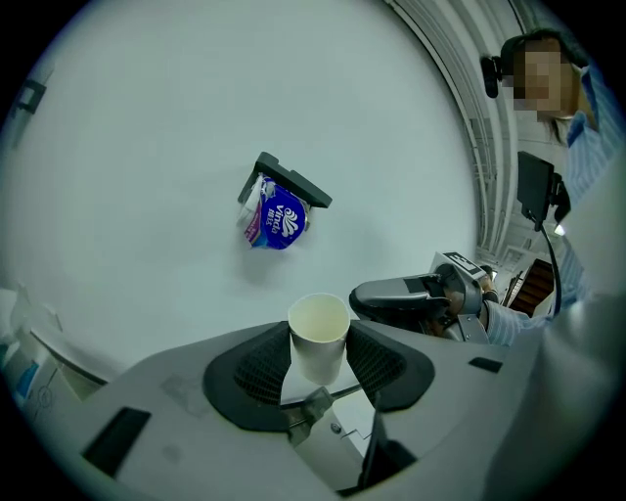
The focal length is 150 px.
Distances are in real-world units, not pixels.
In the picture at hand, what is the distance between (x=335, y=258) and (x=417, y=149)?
64.2 centimetres

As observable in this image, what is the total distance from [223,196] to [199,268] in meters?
0.18

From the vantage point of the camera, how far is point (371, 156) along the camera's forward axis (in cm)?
42.3

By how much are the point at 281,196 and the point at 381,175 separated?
1.364 feet

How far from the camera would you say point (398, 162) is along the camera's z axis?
48.8 cm

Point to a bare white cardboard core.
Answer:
[320,333]

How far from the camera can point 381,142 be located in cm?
42.6

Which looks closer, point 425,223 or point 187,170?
point 187,170

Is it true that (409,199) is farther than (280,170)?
Yes

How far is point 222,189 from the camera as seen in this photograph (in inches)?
10.89

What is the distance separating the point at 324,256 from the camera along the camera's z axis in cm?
45.2

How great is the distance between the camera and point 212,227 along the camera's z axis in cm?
29.0

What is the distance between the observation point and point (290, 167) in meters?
0.33

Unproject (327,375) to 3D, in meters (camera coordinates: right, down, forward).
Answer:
(0.010, 0.102, 0.099)

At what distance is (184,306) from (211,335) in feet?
0.40

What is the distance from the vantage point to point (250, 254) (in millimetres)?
349

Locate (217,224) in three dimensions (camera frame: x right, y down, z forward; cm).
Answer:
(-21.9, -5.8, 29.3)

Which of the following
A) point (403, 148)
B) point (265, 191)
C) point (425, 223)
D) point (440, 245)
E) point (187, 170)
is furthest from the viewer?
point (440, 245)
